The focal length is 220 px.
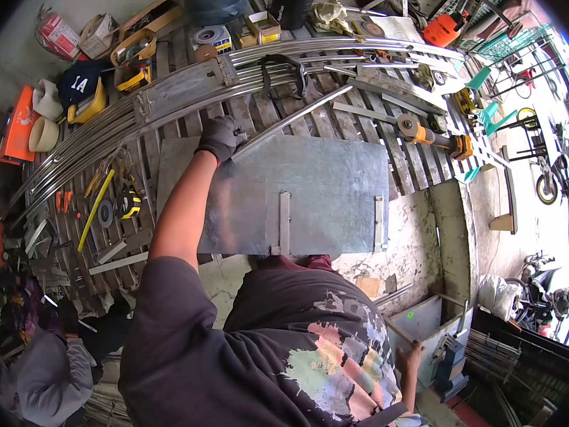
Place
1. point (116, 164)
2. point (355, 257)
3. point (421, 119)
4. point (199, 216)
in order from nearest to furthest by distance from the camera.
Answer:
point (199, 216) < point (116, 164) < point (421, 119) < point (355, 257)

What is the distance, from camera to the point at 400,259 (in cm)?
157.2

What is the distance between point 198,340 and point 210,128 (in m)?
0.484

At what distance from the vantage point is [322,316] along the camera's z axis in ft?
1.092

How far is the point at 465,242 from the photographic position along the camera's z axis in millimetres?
1285

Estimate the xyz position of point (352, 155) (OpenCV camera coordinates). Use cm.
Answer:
(21.0, -18.0, 63.4)

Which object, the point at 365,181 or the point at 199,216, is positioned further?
the point at 365,181

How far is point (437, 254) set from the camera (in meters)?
1.620

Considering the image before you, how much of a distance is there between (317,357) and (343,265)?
4.399 feet

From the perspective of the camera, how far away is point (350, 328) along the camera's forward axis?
0.318m

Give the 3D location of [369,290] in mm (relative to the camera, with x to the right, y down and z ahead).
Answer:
(668, 601, 1553)

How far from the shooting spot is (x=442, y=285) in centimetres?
159.6

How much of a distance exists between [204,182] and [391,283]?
1653 mm

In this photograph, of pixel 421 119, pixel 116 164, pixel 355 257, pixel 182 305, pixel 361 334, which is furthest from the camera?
pixel 355 257

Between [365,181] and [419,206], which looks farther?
[419,206]

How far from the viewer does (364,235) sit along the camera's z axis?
0.638 meters

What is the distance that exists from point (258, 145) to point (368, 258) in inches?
50.48

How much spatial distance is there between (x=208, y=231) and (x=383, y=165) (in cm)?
58.2

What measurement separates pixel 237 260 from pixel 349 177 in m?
1.036

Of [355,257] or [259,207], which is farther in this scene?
[355,257]

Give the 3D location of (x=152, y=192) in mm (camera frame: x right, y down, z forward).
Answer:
(-408, -67, 588)

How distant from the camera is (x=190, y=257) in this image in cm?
36.6

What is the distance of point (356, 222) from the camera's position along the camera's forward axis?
638mm
